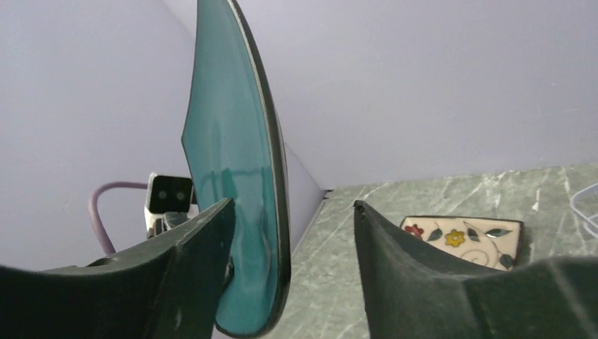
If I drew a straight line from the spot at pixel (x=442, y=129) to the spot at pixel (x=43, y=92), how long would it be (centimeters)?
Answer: Around 74.6 cm
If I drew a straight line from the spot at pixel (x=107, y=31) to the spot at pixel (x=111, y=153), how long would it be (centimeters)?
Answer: Around 25.8 cm
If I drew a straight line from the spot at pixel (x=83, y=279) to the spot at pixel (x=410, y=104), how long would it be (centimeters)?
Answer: Around 60.9 cm
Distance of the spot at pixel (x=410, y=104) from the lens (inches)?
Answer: Around 23.2 in
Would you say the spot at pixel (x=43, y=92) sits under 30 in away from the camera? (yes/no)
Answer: Yes
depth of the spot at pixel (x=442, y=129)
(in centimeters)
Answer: Around 59.3 cm
